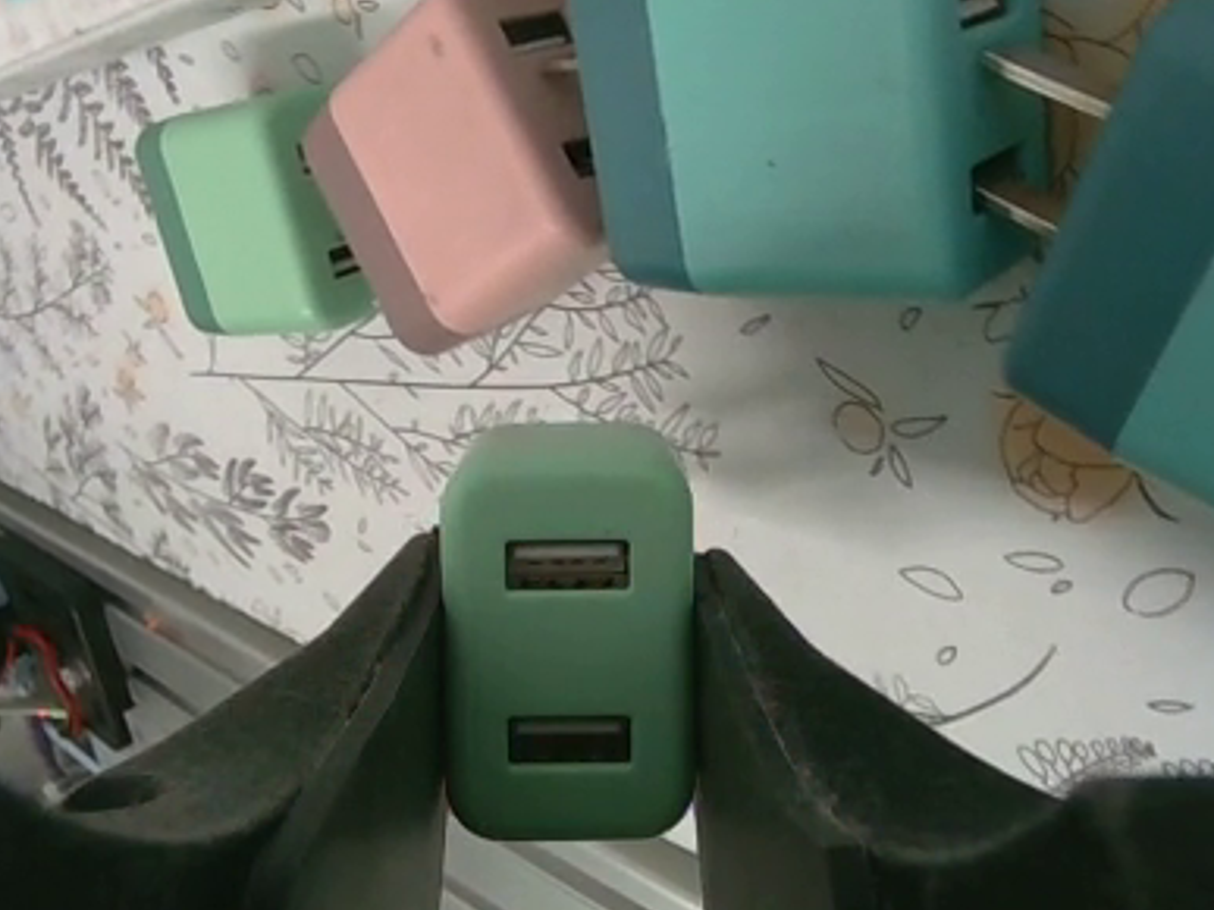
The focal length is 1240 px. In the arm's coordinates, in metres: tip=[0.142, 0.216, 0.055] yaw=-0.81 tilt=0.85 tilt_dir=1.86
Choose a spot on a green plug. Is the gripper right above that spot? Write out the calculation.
Green plug: pixel (566, 679)
Where the gripper would land: (795, 442)
Error right in the picture ≈ 0.018 m, after correcting for the viewing angle (in raw pixels, the point is left of the landing spot)
Error up in the picture ≈ 0.005 m, after correcting for the viewing angle (in raw pixels, the point is below the landing spot)
Picture right, in the arm's axes = (cos(yaw), sin(yaw)) = (cos(-0.81), sin(-0.81)) = (0.689, -0.724)
Picture up, in the arm's axes = (-sin(yaw), cos(yaw)) = (0.724, 0.689)
Move = error right × picture right + error up × picture up = 0.018 × (0.689, -0.724) + 0.005 × (0.724, 0.689) = (0.016, -0.010) m
Target = tip + move = (0.142, 0.216) + (0.016, -0.010) = (0.158, 0.206) m
Length of the move = √(0.016² + (-0.010)²) = 0.019 m
Lined up (within 0.02 m)? 0.019 < 0.02, so yes
